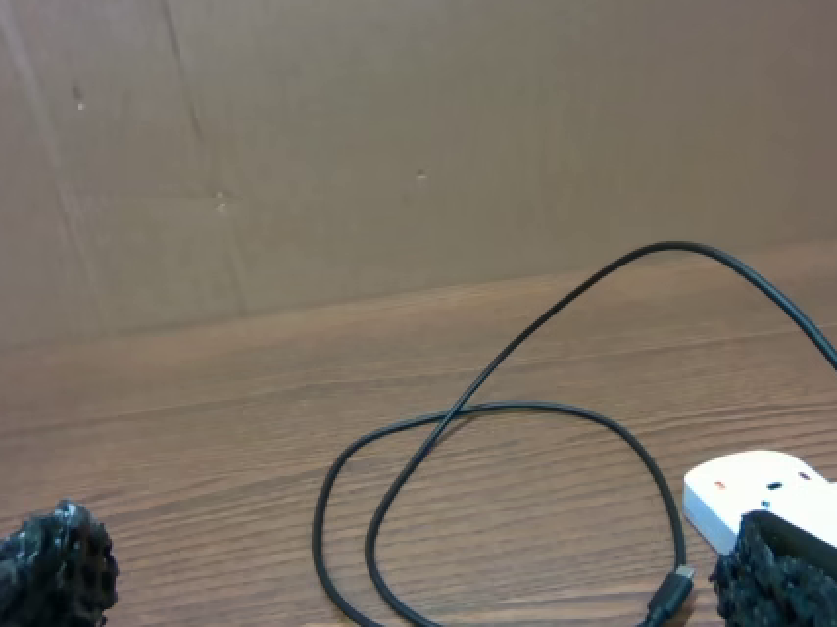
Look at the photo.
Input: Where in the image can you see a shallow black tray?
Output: not in the image
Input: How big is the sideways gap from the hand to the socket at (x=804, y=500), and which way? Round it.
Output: 16 cm right
